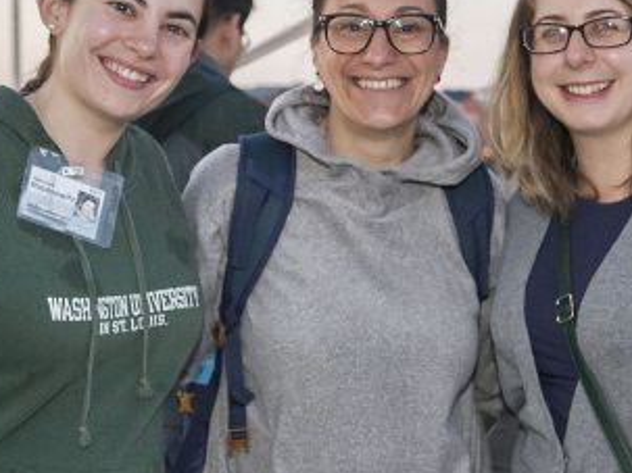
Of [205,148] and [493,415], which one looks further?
[205,148]

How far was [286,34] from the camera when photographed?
6.41 meters

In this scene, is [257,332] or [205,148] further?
[205,148]

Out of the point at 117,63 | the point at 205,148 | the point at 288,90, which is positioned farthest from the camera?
the point at 205,148

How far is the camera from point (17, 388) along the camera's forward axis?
1.66 meters

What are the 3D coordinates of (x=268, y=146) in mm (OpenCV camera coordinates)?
(-90, -169, 2079)

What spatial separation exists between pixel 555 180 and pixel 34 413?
0.99 meters

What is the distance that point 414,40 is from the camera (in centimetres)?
208

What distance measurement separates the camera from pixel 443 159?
6.91ft

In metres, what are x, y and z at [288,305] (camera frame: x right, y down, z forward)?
(-0.05, 0.12, 1.93)

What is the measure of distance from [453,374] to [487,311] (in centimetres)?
16

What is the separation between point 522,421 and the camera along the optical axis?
195 centimetres

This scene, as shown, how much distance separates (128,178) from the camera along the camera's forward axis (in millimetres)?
1903

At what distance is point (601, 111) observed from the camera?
1.91m

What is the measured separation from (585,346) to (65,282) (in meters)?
0.84

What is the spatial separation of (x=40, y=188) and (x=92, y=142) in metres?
0.21

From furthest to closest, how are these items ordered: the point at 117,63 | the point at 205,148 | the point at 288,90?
the point at 205,148 > the point at 288,90 > the point at 117,63

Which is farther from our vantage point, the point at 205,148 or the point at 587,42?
the point at 205,148

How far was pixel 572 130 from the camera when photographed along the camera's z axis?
79.0 inches

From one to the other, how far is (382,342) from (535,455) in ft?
1.09

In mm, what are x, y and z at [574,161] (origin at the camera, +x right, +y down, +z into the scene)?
(488, -142, 2054)

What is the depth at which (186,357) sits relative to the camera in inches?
73.0

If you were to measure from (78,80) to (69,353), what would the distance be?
0.48 metres
